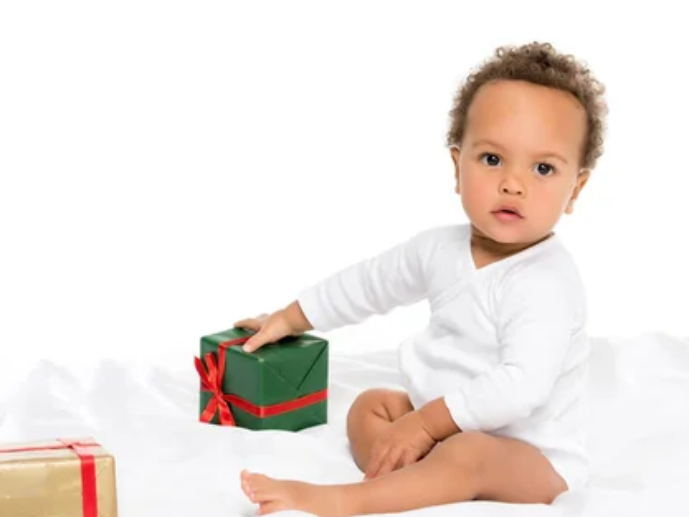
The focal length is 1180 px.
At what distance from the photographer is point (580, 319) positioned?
7.24 feet

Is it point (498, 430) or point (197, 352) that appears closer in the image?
point (498, 430)

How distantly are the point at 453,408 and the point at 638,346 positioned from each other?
101 centimetres

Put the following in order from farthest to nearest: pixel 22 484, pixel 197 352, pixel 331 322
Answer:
pixel 197 352 → pixel 331 322 → pixel 22 484

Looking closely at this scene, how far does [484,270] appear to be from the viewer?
2.22 metres

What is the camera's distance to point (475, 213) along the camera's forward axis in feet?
7.13

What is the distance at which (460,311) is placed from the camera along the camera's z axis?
2228 mm

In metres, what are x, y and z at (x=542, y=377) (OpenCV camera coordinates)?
(0.35, 0.21, 2.08)

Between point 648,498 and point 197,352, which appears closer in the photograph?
point 648,498

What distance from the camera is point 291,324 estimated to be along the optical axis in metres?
2.50

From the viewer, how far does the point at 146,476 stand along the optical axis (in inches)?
82.9

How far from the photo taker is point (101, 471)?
184cm

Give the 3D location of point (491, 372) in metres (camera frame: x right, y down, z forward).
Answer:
(0.26, 0.20, 2.09)

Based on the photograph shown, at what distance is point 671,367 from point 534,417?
0.82 metres

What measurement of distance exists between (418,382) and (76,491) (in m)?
0.72

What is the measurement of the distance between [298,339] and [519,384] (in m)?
0.60

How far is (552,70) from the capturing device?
2.14 meters

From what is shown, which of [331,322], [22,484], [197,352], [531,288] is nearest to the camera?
[22,484]

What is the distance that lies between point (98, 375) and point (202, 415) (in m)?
0.35

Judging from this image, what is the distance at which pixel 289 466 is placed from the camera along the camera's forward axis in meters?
2.20

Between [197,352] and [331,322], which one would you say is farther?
[197,352]

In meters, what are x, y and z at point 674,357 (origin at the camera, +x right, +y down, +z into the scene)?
(0.81, 0.24, 2.90)

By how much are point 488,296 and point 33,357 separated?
118 cm
